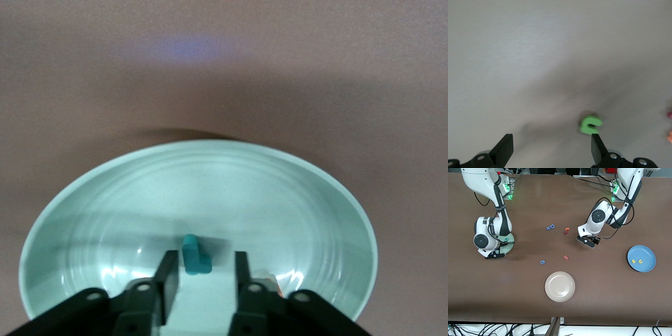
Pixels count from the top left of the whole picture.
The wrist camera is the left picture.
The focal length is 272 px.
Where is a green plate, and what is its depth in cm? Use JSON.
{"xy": [329, 209], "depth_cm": 15.1}
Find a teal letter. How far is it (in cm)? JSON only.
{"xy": [194, 255], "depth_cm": 15.8}
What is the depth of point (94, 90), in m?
0.128
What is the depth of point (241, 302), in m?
0.108
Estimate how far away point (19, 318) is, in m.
0.189
